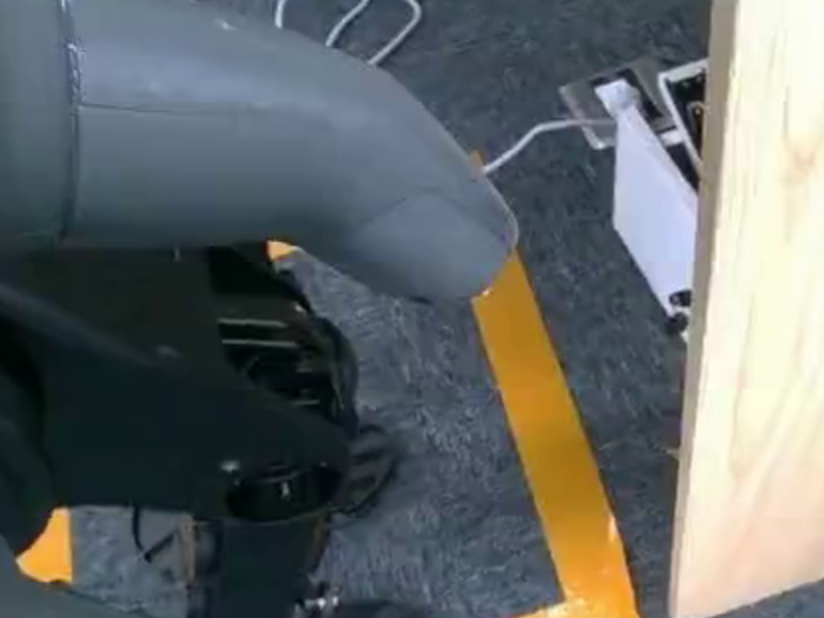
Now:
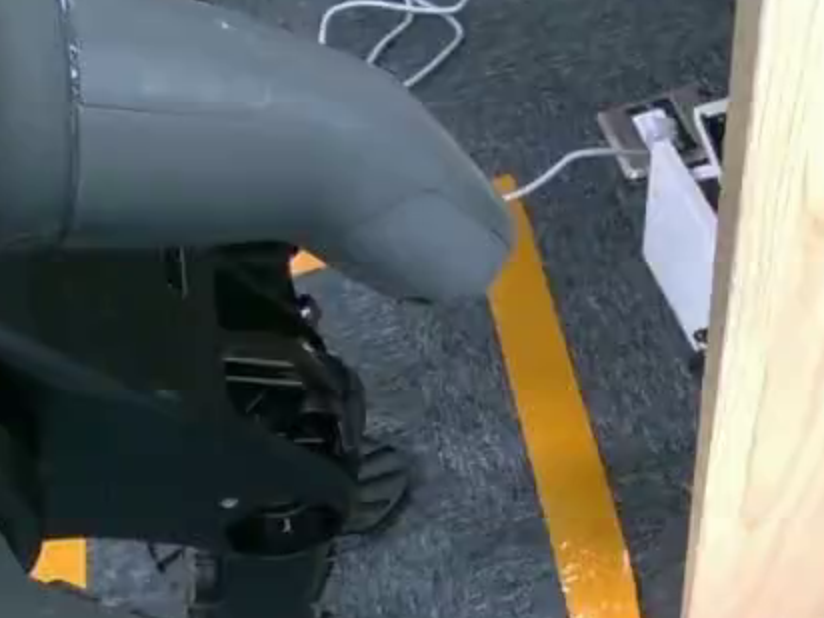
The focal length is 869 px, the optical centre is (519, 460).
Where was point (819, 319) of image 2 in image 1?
[800, 258]
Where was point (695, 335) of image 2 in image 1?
[670, 299]
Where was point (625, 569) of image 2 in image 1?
[611, 533]
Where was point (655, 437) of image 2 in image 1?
[634, 402]
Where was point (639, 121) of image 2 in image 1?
[602, 91]
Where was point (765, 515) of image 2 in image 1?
[751, 463]
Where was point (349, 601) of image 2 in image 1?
[340, 579]
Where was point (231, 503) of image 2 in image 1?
[230, 465]
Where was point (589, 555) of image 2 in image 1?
[575, 521]
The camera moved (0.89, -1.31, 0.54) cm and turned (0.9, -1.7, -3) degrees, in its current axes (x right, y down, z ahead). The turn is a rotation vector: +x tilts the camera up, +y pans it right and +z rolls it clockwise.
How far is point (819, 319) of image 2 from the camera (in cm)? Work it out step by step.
Same point in image 1: (800, 258)
Lens distortion: small
Without the rotation = (800, 258) rotated by (-0.9, 1.7, 3) degrees = (838, 286)
Disparity in y = 286 - 319 = -33 px
Pixels from centre = 286 - 460 = -174 px
Depth = (focal length * move down - pixels from centre * move ahead) / disparity = (869 * (-1.31) - (-174) * 0.54) / (-33) = (-1138.39 - (-93.96)) / (-33) = -1044.43 / (-33) = 31.6 cm
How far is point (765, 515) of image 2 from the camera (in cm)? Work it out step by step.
Same point in image 1: (751, 463)
Lens distortion: small
Without the rotation = (751, 463) rotated by (-0.9, 1.7, 3) degrees = (778, 490)
Disparity in y = 490 - 515 = -25 px
Pixels from centre = 490 - 460 = 30 px
Depth = (focal length * move down - pixels from centre * move ahead) / disparity = (869 * (-1.31) - 30 * 0.54) / (-25) = (-1138.39 - 16.2) / (-25) = -1154.59 / (-25) = 46.2 cm
